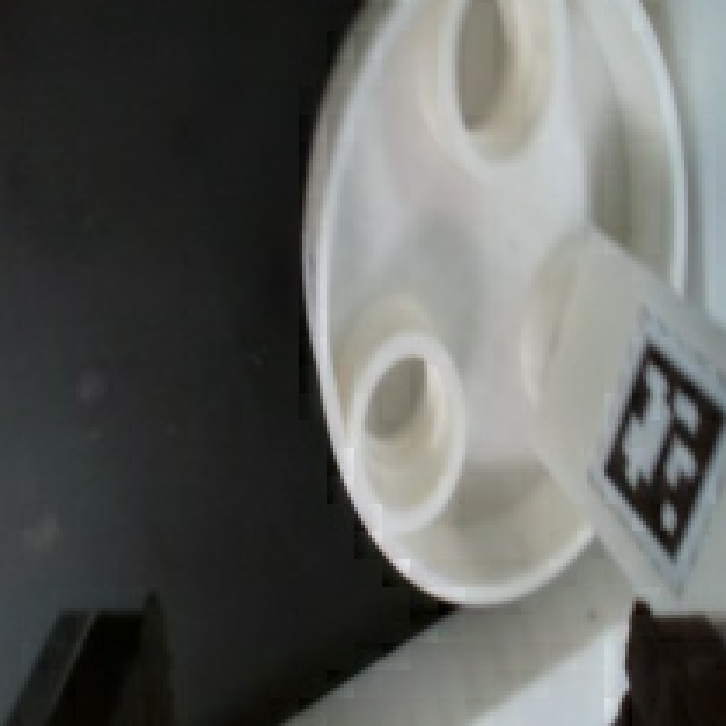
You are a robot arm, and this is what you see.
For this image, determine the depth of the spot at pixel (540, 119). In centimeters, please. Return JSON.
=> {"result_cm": 13.9}
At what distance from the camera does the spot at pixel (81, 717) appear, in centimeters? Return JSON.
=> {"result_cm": 6.8}
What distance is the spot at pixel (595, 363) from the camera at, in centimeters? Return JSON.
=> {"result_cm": 13.9}
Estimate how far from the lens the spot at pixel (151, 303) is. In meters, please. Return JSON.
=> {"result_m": 0.154}
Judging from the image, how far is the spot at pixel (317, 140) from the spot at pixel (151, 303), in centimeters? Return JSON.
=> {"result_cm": 5.4}
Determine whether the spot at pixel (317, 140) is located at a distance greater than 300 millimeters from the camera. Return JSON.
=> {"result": false}
